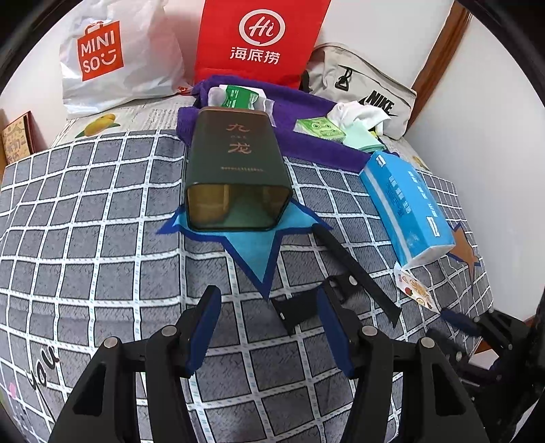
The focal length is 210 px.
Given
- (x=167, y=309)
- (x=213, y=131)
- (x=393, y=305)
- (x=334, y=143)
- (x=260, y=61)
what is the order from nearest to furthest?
(x=167, y=309)
(x=213, y=131)
(x=393, y=305)
(x=334, y=143)
(x=260, y=61)

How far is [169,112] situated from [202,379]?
357 mm

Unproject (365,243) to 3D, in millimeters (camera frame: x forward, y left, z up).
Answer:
(224, -111, -7)

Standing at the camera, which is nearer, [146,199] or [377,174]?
[146,199]

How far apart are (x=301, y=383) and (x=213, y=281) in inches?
4.19

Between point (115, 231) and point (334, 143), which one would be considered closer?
point (115, 231)

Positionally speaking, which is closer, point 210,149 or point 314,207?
point 210,149

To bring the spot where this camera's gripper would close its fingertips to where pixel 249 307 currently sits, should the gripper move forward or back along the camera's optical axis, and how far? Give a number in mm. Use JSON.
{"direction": "forward", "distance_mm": 23}

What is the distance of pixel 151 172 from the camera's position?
0.620 feet

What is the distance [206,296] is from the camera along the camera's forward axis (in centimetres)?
10.1

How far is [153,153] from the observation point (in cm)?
19.9

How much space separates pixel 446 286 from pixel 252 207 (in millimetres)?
294

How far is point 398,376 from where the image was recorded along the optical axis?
147 mm

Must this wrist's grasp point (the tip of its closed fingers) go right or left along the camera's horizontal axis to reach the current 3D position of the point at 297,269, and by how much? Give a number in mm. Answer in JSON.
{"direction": "right", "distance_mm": 25}

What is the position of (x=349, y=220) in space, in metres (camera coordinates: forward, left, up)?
(0.235, -0.095, 0.019)

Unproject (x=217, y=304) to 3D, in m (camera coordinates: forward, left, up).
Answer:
(0.107, 0.028, -0.037)

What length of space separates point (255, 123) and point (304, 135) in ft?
0.267

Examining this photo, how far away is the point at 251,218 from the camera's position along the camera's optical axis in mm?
178

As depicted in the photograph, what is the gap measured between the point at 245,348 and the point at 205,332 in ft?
0.218

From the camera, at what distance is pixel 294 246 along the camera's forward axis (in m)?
0.194

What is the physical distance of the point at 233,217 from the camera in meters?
0.171

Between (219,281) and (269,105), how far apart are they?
285 mm

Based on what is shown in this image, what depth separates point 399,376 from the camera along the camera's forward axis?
0.485ft

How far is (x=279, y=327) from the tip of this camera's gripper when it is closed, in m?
0.041

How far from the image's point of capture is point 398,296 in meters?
0.193

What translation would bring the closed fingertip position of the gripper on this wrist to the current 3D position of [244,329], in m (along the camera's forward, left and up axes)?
(0.014, 0.018, -0.034)

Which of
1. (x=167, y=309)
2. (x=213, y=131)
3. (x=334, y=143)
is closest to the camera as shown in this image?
(x=167, y=309)
